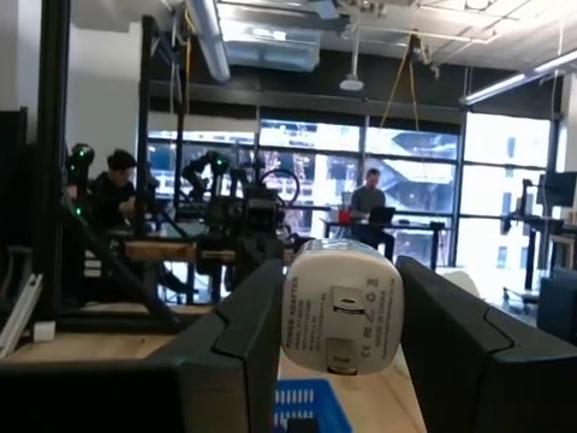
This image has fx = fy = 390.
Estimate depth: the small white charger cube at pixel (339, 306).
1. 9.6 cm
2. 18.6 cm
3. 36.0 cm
1
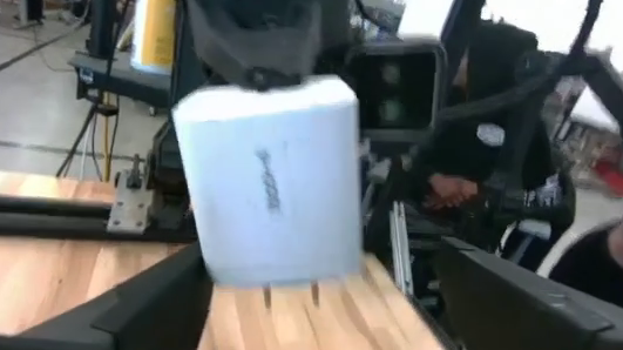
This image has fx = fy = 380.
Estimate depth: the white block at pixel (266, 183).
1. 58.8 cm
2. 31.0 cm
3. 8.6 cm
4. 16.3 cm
3
